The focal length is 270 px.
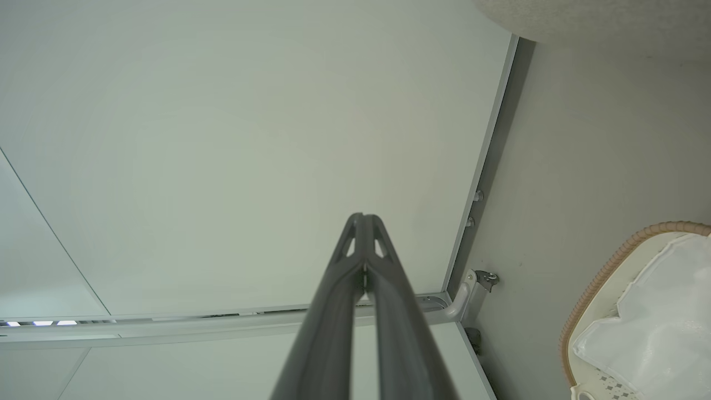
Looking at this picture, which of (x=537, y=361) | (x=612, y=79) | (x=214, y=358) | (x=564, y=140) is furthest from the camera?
(x=214, y=358)

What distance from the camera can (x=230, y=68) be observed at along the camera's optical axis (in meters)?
0.545

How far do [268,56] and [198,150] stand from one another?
0.868 ft

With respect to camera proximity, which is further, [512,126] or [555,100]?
[512,126]

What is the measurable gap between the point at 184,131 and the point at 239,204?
0.210 m

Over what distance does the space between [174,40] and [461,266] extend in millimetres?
1002

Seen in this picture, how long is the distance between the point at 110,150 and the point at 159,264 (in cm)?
34.4

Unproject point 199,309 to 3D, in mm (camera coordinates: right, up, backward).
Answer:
(-507, -361, -875)

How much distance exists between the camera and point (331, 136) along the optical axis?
63.7 cm

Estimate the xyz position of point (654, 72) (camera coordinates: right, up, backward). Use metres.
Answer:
(0.428, 0.180, -0.365)

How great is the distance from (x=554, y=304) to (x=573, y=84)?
0.442m

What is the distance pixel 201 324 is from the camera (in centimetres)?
81.7

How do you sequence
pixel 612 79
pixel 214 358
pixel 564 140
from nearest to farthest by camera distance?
pixel 612 79 → pixel 564 140 → pixel 214 358

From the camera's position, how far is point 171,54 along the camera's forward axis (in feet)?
1.705

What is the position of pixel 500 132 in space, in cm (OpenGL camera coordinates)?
(38.9, 17.6, -72.4)

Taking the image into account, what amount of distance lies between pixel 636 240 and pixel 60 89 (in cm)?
96.3

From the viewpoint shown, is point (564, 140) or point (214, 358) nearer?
point (564, 140)

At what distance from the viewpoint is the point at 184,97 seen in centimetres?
56.0

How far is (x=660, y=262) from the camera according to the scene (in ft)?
0.916

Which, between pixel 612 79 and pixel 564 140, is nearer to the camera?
pixel 612 79

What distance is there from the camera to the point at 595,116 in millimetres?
461

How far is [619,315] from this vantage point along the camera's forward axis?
33.1 cm

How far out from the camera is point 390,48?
1.813ft
